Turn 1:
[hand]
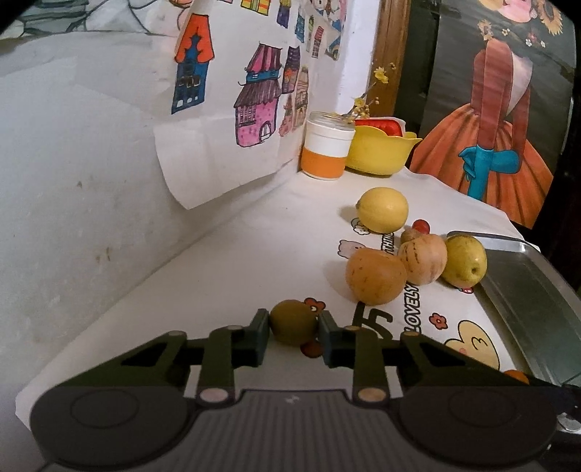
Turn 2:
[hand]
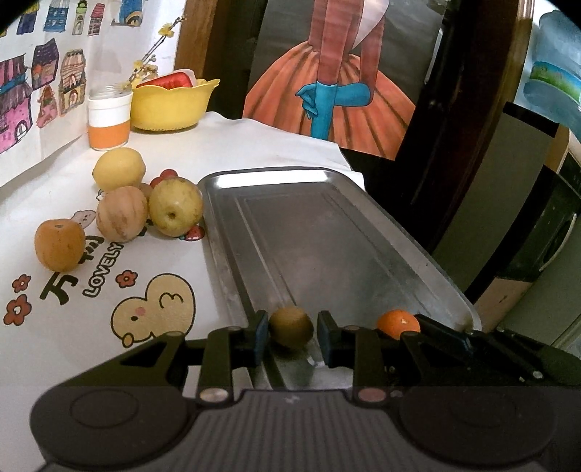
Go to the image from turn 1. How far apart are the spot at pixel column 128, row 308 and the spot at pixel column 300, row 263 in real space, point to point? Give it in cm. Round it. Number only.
15
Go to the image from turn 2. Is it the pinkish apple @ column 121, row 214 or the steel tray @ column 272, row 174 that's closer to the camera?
pinkish apple
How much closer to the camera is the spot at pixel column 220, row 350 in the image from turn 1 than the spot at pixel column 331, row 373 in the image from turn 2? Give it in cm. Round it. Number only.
8
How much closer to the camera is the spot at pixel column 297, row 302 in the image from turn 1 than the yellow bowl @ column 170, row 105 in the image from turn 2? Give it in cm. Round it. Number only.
24
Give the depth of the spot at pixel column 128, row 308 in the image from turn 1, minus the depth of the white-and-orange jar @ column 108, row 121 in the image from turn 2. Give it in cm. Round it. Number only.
-17
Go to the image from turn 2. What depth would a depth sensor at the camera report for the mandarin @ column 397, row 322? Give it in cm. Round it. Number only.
17
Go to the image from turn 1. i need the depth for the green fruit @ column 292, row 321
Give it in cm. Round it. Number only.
15
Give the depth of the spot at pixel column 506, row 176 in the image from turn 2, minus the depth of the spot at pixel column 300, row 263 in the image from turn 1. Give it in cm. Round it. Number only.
34
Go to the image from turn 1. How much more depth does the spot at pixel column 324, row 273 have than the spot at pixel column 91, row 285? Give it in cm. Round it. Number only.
9
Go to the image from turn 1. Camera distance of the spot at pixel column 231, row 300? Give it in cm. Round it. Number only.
19
